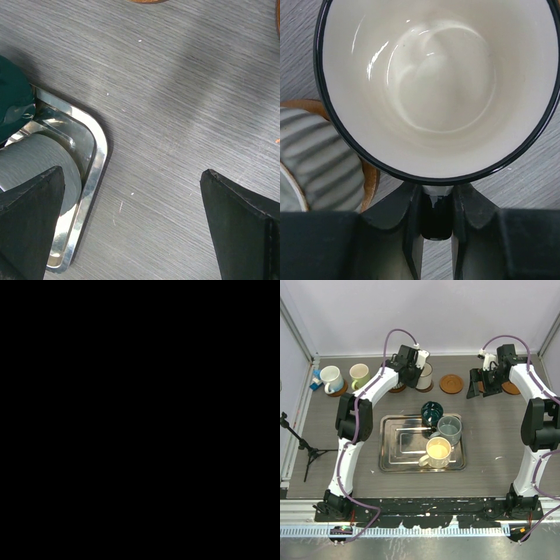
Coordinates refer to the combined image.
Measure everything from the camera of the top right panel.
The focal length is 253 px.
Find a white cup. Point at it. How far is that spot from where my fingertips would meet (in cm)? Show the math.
Where the fingertips would meet: pixel (436, 171), depth ≈ 14.9 cm
White cup: pixel (439, 87), depth ≈ 11.1 cm
Ahead = object depth − fingertip depth = 11.1 − 14.9 = -3.8 cm
Right of the fingertips ≈ 0.2 cm
Down from the fingertips ≈ -4.1 cm
Straight-line distance = √(ahead² + right² + down²) = √((-3.8)² + 0.2² + (-4.1)²) = 5.6 cm
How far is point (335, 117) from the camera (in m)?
0.089
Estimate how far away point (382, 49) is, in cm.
10.4
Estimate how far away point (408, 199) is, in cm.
9.2
